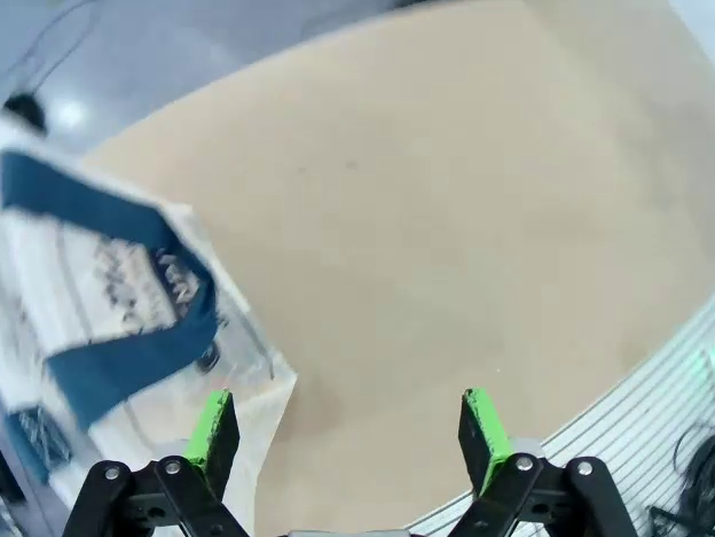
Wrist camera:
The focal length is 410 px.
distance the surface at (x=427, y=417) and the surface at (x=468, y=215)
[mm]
It's about 248 mm.

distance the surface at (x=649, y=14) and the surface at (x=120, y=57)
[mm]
It's about 1791 mm.

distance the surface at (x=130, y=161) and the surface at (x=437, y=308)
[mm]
It's about 435 mm.

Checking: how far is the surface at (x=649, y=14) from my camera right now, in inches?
The camera is 23.0 in from the surface at (x=649, y=14).

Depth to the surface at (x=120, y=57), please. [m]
1.367 m from the camera.

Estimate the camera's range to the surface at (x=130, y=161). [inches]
Its depth is about 18.8 in.

